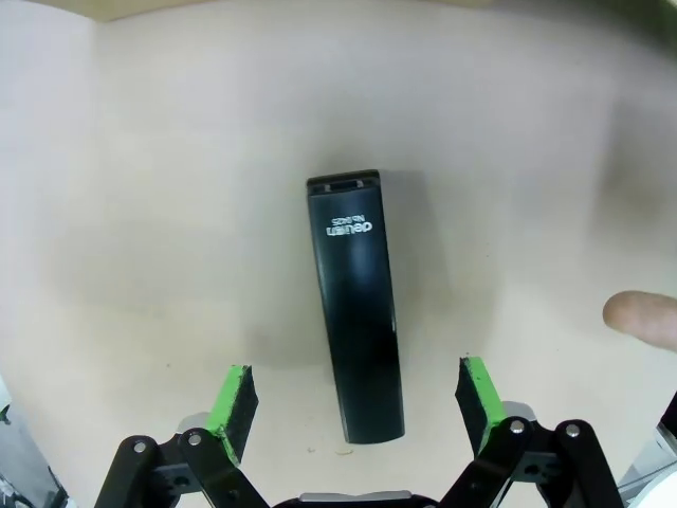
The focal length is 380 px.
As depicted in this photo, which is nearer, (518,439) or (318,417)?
(518,439)

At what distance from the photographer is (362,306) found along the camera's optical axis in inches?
5.76

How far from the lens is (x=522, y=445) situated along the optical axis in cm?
8.4

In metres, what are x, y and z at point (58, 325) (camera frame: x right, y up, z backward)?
(-0.179, -0.040, -0.197)

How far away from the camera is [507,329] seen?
0.201m

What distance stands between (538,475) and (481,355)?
0.125 m

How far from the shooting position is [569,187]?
0.563 feet

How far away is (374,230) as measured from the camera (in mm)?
140

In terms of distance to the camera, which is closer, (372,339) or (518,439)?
(518,439)

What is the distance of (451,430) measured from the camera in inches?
9.01

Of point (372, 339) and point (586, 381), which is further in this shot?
point (586, 381)

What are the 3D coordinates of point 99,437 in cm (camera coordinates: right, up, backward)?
(-18.5, -13.6, -23.5)

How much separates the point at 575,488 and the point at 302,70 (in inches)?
6.95

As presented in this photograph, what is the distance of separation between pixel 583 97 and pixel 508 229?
0.269 ft

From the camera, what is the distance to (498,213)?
176mm

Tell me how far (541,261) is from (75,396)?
31.6 cm

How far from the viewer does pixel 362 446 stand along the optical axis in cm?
23.2

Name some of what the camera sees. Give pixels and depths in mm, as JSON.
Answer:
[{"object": "worktop", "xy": [149, 211], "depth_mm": 173}, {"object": "stapler", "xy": [355, 303], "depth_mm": 146}]
